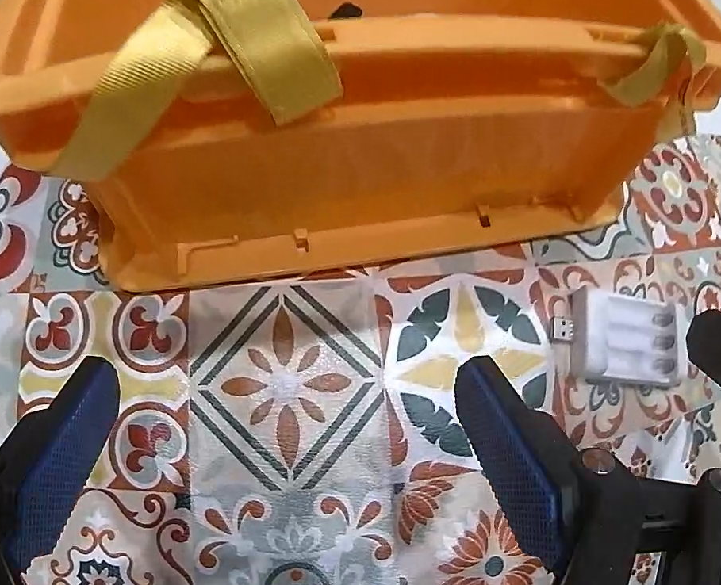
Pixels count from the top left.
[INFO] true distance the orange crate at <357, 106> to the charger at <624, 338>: 20 cm
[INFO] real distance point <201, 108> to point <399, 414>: 16 cm
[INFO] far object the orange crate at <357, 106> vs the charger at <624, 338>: the charger
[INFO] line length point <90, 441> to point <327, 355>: 14 cm
